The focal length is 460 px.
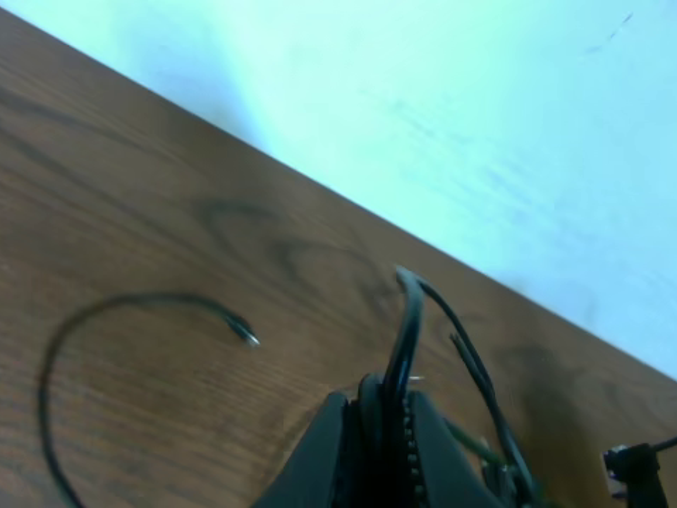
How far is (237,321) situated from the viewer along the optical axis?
426mm

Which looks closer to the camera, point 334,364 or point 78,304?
point 78,304

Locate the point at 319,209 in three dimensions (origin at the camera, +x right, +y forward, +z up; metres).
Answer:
(-0.020, 0.520, 0.050)

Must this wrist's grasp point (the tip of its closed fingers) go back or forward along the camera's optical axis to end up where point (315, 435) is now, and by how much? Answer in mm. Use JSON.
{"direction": "back", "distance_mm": 21}

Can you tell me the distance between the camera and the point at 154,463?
1.159 feet

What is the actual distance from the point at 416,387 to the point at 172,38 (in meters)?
0.41

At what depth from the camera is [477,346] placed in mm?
555

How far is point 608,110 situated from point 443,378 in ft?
1.05

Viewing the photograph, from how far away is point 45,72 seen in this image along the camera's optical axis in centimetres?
43.3

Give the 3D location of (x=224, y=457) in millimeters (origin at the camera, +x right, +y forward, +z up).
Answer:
(-91, 377, -165)

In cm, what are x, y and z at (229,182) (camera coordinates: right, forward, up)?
(-11.0, 47.8, 7.3)

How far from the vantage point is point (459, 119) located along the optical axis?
41.4cm

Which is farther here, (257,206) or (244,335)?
(257,206)

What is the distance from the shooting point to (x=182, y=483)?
1.170 feet

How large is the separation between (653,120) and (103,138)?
0.48 meters

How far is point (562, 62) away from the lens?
34.6 centimetres

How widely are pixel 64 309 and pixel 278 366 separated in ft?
0.58

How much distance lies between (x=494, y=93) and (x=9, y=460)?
0.45 metres

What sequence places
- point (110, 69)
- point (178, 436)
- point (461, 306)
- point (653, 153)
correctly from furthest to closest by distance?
1. point (461, 306)
2. point (110, 69)
3. point (653, 153)
4. point (178, 436)

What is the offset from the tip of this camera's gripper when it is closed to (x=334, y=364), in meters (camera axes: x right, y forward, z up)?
(-0.010, 0.360, -0.076)

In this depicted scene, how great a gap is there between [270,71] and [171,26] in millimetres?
90

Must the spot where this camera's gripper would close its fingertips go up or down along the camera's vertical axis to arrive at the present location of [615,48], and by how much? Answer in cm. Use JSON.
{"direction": "up", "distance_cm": 18.8}

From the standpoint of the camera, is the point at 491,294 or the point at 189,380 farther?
the point at 491,294

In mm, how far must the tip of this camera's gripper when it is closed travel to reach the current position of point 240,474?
328

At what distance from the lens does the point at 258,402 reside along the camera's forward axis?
406 millimetres

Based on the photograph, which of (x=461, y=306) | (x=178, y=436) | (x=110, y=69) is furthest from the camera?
(x=461, y=306)

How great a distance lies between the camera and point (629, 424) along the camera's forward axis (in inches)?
25.27
